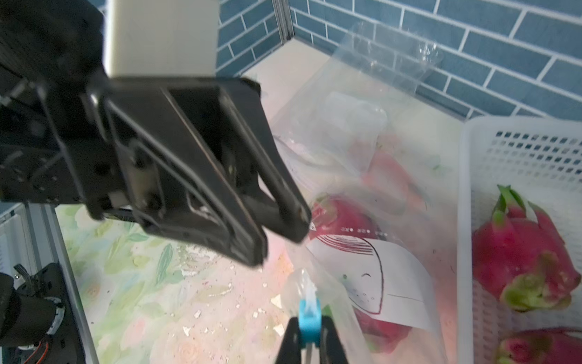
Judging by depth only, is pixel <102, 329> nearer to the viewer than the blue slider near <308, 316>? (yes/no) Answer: No.
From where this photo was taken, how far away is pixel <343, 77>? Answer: About 58.1 cm.
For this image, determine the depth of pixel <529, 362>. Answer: About 20.2 cm.
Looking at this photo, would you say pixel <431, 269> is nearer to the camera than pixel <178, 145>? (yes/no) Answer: No.
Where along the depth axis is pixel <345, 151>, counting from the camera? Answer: About 46.7 cm.
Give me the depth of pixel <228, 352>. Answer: About 33.0 cm.
